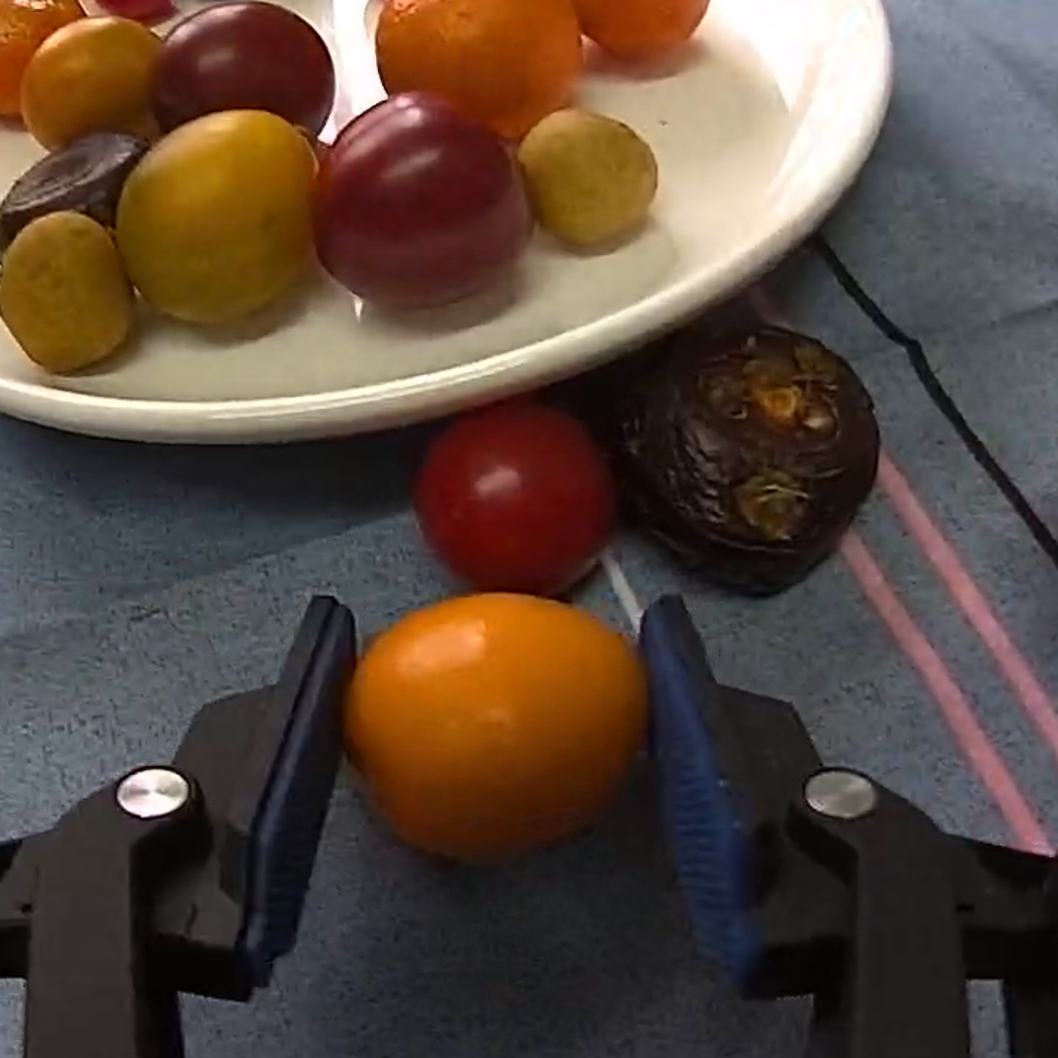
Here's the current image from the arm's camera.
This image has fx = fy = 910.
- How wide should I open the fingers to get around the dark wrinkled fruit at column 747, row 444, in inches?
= 1.5
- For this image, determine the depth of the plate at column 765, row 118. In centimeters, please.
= 19.3
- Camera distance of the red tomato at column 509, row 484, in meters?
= 0.126
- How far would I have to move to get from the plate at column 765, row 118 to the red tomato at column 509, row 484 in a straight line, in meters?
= 0.118
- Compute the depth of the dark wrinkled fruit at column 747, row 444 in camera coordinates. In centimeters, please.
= 12.7
